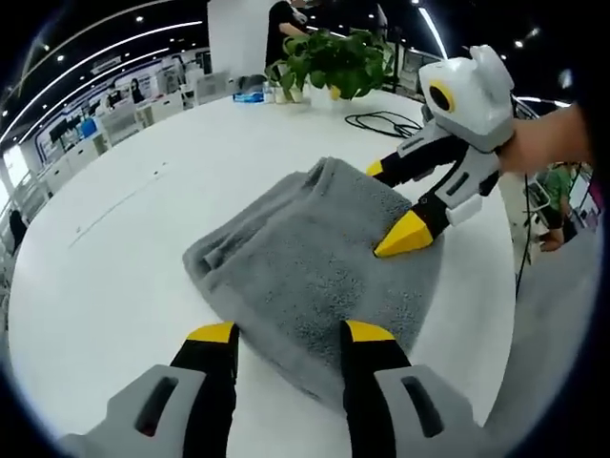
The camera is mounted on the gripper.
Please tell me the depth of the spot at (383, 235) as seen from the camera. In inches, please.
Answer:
Roughly 6.2 in.
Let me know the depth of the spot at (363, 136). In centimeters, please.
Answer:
Maybe 40.1 cm.
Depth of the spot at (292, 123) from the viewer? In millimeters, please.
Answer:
About 447 mm.
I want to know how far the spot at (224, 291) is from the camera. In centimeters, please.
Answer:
About 12.1 cm from the camera.
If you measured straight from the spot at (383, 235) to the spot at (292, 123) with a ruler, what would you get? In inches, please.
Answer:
Approximately 16.0 in.
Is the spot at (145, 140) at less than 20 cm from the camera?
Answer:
nope
